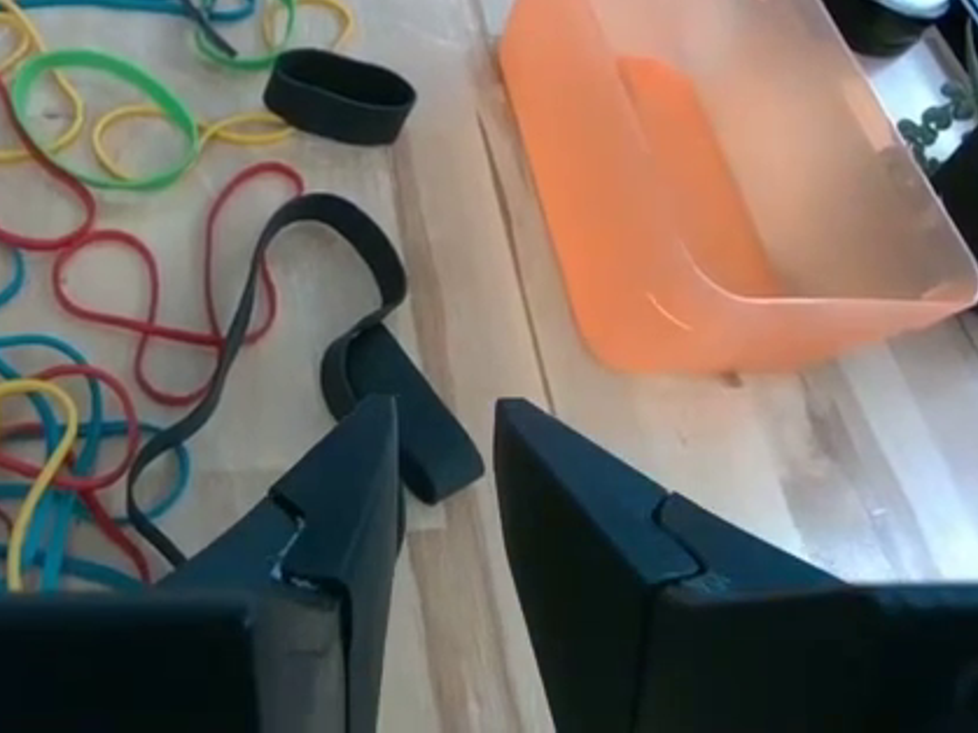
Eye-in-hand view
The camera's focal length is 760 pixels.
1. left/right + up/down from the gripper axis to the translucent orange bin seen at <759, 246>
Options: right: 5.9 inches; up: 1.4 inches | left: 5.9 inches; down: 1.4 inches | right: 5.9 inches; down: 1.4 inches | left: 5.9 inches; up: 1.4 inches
right: 5.9 inches; down: 1.4 inches
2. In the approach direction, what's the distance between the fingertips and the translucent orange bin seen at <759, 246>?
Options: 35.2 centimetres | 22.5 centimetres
22.5 centimetres
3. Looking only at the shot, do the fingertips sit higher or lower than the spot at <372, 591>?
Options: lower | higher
higher
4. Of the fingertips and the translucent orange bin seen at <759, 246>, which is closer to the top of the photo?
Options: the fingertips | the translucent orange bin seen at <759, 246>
the translucent orange bin seen at <759, 246>
